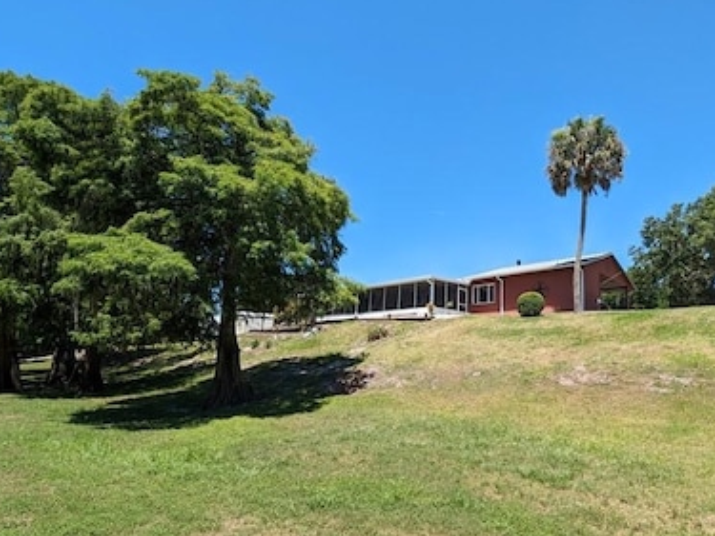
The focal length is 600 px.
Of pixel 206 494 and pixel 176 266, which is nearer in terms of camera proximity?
pixel 206 494

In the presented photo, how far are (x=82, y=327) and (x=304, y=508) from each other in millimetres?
16159

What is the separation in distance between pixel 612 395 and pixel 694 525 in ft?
23.6

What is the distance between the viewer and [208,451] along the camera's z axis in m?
10.7

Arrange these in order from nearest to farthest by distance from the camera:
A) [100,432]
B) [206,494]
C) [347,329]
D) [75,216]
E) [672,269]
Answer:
[206,494]
[100,432]
[75,216]
[347,329]
[672,269]

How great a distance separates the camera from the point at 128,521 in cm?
686

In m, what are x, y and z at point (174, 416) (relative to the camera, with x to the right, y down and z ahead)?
(-4.70, 3.90, 16.17)

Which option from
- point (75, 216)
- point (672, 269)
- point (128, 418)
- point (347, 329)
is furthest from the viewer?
point (672, 269)

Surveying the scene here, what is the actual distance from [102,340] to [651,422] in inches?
574

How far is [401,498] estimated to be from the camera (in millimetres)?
7447

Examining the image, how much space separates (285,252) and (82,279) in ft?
15.4

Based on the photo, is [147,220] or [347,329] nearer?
[147,220]

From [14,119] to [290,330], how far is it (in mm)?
15948

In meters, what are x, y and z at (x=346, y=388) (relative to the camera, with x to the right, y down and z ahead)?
(-0.29, 3.56, 17.71)

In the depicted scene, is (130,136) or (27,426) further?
(130,136)

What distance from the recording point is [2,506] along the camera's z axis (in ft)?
24.8

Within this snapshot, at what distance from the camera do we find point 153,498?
305 inches

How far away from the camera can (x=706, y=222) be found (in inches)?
1378

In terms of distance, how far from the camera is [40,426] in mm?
14370

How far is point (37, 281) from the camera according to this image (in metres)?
21.6

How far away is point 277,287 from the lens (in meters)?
16.7

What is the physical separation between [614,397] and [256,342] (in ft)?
64.7

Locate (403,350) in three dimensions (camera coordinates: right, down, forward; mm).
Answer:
(1646, 2877, 20750)
